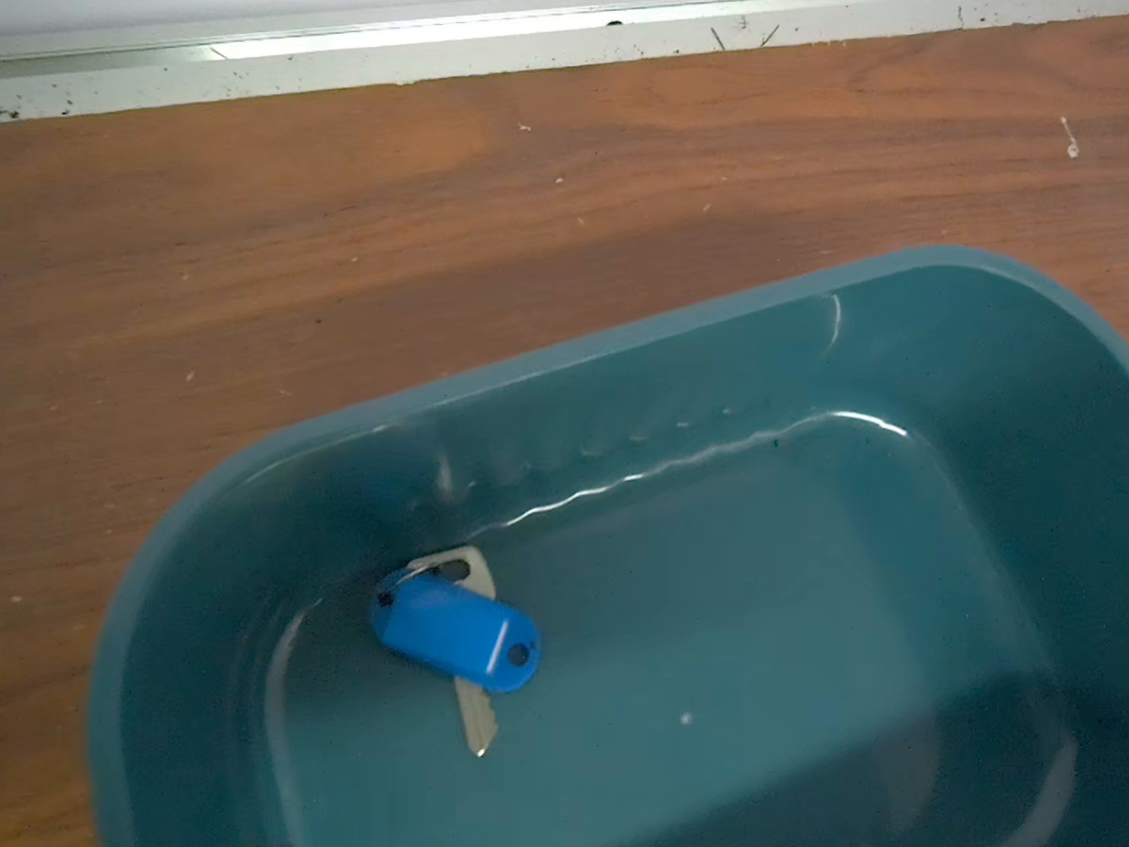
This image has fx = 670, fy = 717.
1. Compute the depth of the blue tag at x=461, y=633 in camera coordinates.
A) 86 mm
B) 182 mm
B
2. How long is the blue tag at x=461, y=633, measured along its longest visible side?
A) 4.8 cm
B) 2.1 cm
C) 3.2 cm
A
